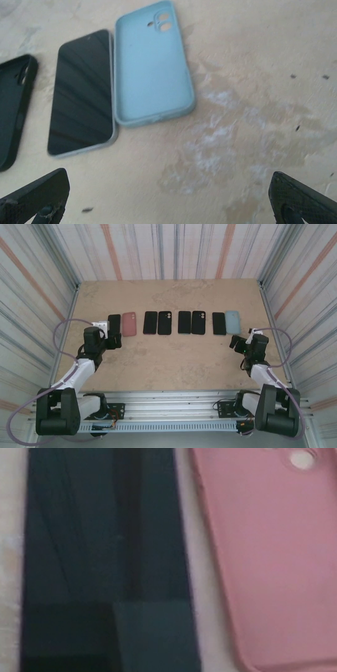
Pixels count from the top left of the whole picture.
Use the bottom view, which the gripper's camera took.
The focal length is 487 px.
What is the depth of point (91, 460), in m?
0.229
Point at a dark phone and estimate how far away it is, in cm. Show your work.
Position in the image: (108, 563)
Edges: (24, 559), (187, 559)
Apparent size = 187 - 24 = 163 px
Real size ≈ 6.9 cm
Depth = focal length · real size / apparent size = 487 · 6.9 / 163 = 20.6 cm
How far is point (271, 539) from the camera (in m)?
0.224
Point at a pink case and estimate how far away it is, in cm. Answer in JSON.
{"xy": [295, 544], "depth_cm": 22.5}
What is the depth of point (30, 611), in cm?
19.4
